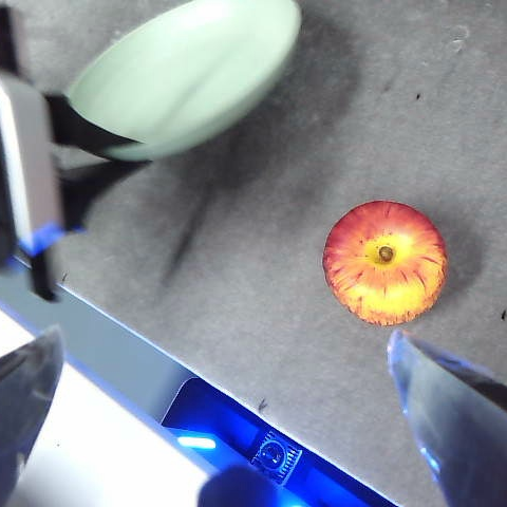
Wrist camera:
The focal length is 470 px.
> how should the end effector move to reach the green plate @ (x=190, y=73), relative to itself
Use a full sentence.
Using the gripper's own axes, the move from the fingertips to the green plate is 2.9 cm left, 6.8 cm up and 27.2 cm forward.
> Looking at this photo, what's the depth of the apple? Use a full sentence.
Relative to the camera, the apple sits at a depth of 26.8 cm.
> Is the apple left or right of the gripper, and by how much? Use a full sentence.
In the left-right direction, the apple is displaced from the claw by 8.7 cm right.
